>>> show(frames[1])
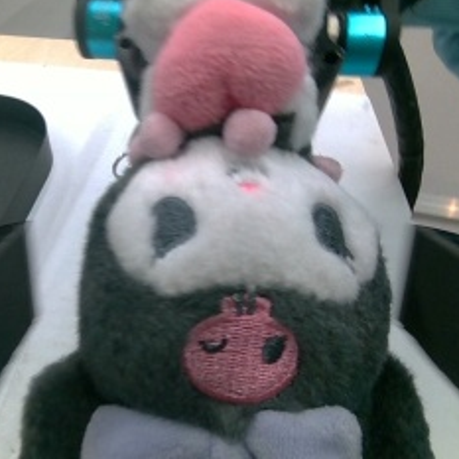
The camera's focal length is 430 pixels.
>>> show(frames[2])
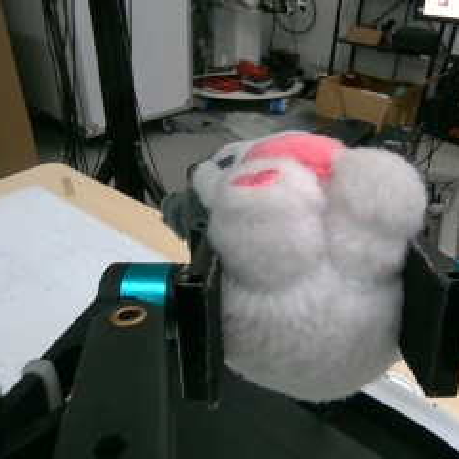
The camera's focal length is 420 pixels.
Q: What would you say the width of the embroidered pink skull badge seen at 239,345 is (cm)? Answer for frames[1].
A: 1.5 centimetres
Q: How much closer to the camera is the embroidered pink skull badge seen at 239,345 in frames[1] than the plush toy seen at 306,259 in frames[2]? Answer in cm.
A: 2.2 centimetres
